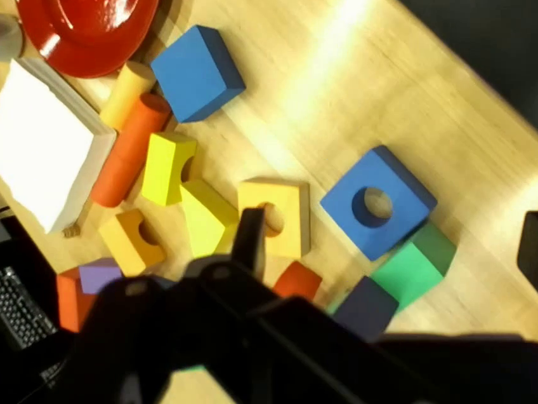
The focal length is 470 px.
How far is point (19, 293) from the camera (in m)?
1.078
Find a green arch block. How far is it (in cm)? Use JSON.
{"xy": [412, 270], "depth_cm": 37.5}
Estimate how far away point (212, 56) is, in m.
0.481
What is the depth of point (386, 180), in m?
0.418
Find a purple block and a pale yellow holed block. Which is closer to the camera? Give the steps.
Purple block: at (367, 308), depth ≈ 37.4 cm
Pale yellow holed block: at (289, 209), depth ≈ 47.6 cm
Compare the depths: 37.4 < 47.6
Closer: purple block
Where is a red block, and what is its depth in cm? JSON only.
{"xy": [297, 279], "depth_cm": 49.4}
